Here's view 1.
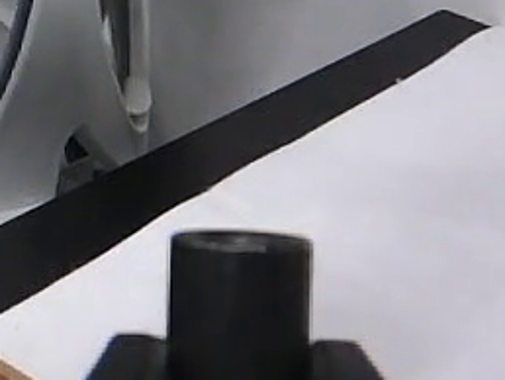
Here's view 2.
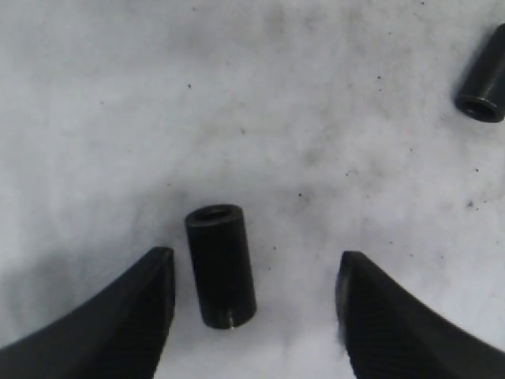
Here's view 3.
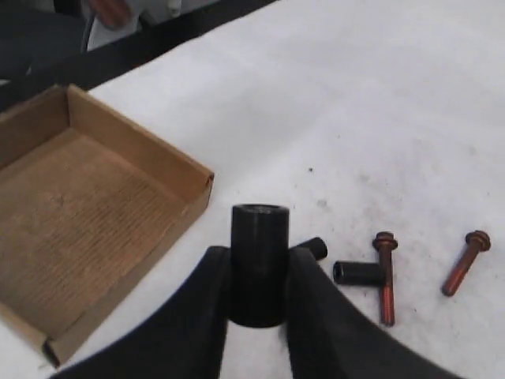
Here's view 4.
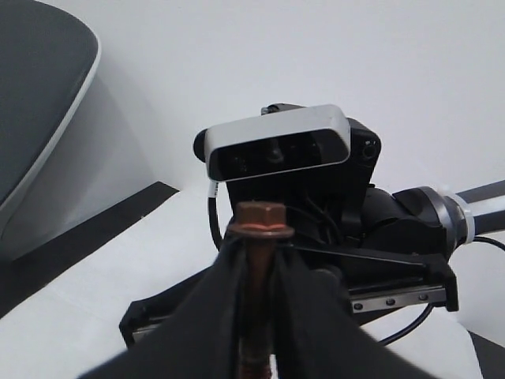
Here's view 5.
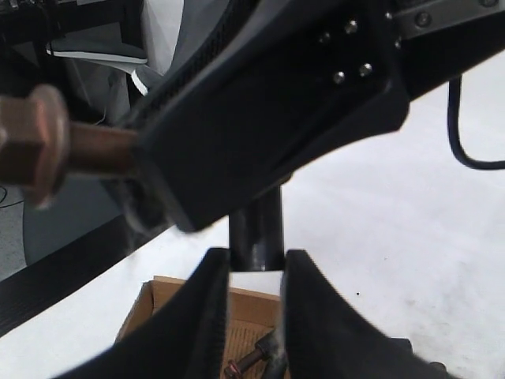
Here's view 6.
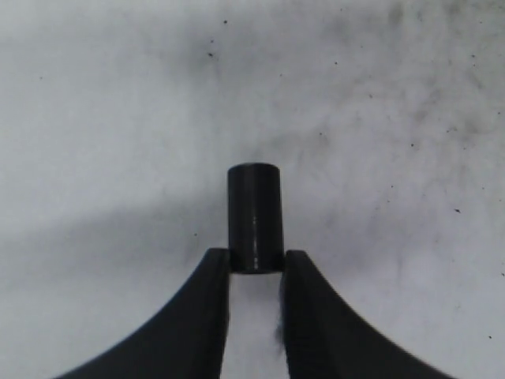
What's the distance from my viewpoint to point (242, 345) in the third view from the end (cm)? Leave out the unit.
10.7
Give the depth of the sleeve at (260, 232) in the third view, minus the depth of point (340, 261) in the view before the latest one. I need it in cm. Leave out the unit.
-34.3
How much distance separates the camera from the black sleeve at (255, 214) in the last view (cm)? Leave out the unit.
11.6
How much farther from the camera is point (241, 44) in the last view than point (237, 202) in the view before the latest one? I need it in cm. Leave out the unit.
6.9
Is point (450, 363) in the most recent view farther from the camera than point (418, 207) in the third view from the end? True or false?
false
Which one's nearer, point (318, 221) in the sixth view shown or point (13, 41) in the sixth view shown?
point (13, 41) in the sixth view shown
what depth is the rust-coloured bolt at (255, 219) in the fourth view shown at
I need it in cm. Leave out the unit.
10.4
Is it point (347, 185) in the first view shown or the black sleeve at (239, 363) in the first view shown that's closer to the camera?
black sleeve at (239, 363) in the first view shown
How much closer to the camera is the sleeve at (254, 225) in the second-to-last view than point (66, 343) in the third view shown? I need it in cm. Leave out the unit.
10.9
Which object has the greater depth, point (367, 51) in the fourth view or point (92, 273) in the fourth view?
point (367, 51) in the fourth view
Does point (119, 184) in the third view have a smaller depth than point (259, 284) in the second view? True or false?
false
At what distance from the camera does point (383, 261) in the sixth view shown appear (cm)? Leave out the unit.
17.8
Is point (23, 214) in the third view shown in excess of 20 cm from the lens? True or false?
true
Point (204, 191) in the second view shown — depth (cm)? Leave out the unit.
12.0
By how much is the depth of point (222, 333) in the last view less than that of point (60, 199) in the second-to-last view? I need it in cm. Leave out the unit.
75.2
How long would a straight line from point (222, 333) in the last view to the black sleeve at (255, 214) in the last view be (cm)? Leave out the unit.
3.4
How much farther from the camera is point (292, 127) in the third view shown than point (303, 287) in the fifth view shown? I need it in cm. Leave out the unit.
30.9
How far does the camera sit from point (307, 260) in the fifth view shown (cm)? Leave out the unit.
10.8
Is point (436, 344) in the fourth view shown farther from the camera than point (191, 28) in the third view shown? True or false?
true
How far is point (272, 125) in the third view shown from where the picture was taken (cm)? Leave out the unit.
39.7
